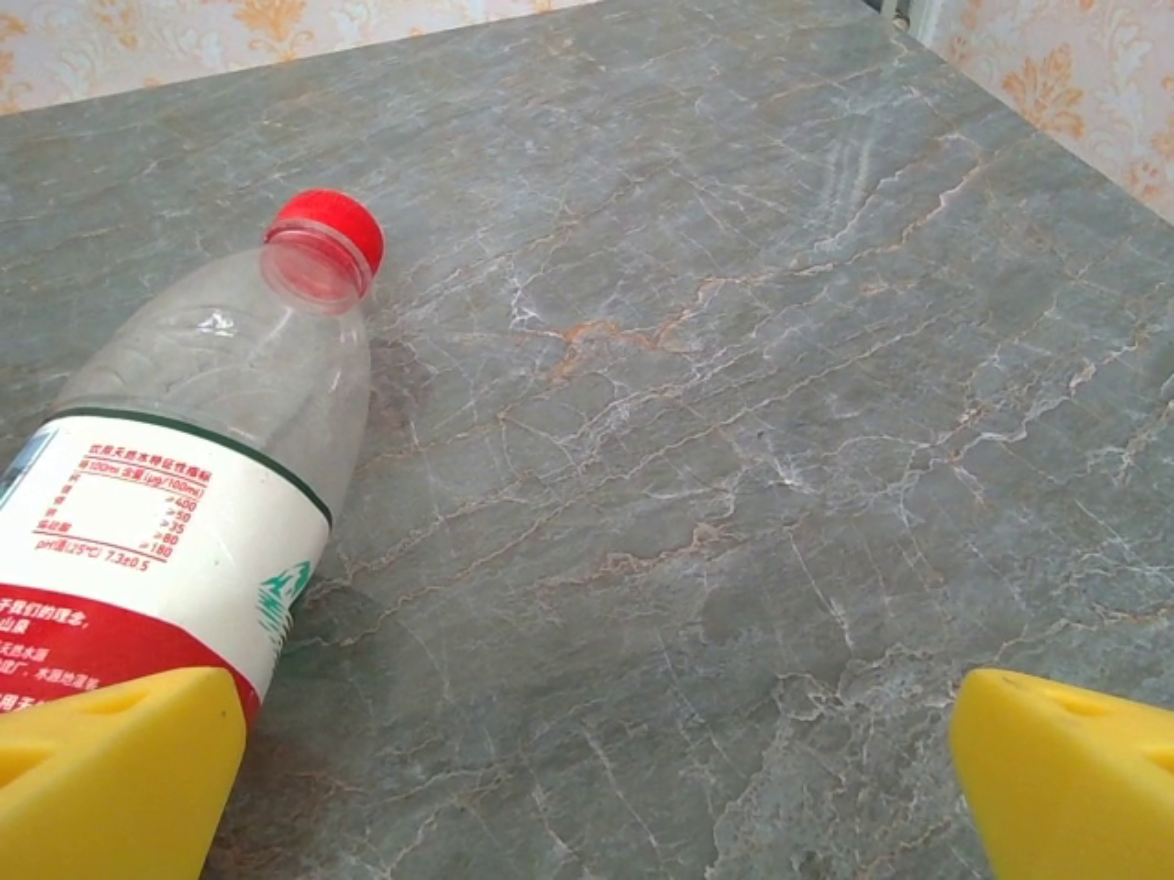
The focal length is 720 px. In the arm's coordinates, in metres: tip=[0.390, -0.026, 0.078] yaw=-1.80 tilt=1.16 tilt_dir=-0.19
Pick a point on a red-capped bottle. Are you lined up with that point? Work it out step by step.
Red-capped bottle: at (202, 477)
Spot straight below the gripper: (627, 817)
Offset right in the image ≈ -0.074 m
Offset up in the image ≈ 0.046 m
Image right, in the arm's axes = (cos(yaw), sin(yaw)) = (cos(-1.80), sin(-1.80)) = (-0.227, -0.974)
Image up, in the arm's axes = (-sin(yaw), cos(yaw)) = (0.974, -0.227)
Move = offset right × image right + offset up × image up = -0.074 × (-0.227, -0.974) + 0.046 × (0.974, -0.227) = (0.062, 0.062) m
Goal = tip + move = (0.390, -0.026) + (0.062, 0.062) = (0.452, 0.036) m
Length of the move = √(0.062² + 0.062²) = 0.088 m
Lined up (within 0.02 m)? 0.088 ≥ 0.02, so no
